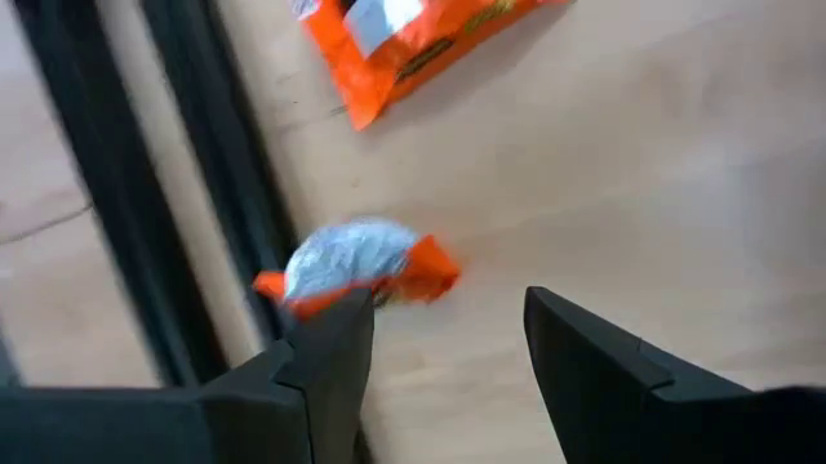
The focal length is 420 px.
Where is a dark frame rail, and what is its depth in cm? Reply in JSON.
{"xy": [220, 181], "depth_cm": 16.0}
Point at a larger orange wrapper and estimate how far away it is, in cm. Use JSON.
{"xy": [413, 32], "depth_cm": 13.2}
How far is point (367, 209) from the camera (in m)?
0.159
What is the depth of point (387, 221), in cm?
15.8
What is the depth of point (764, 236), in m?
0.130
